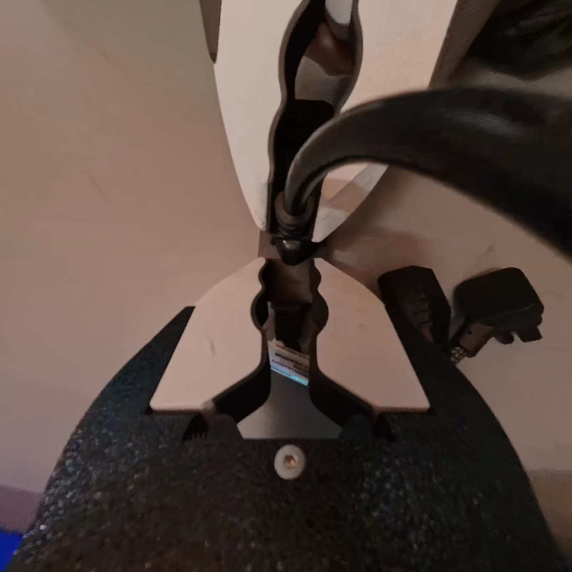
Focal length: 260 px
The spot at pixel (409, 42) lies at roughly 2.9 inches from the camera.
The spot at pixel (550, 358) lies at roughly 6.3 inches from the camera.
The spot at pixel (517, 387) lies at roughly 6.3 inches from the camera.
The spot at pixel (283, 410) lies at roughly 6.6 inches from the camera.
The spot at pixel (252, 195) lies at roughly 3.9 inches from the camera.
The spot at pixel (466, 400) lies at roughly 2.5 inches from the camera.
